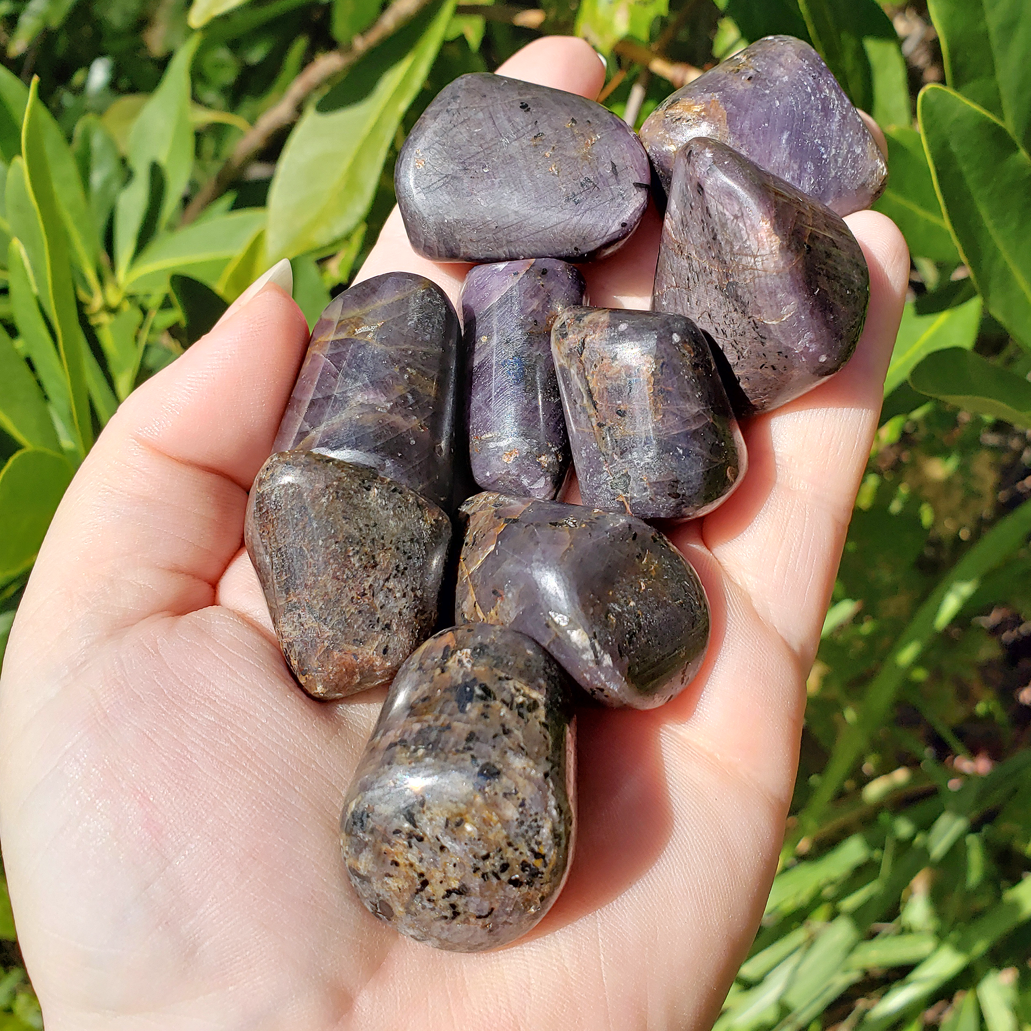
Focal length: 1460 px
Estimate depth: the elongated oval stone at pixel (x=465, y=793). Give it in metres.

That's 0.204 metres.

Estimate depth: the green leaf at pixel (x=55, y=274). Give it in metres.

That's 0.250 metres.

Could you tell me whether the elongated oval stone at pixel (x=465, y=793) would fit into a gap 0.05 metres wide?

yes

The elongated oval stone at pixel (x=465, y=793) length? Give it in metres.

0.046 metres end to end.

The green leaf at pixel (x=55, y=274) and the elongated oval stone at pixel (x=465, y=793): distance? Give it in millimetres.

approx 117 millimetres

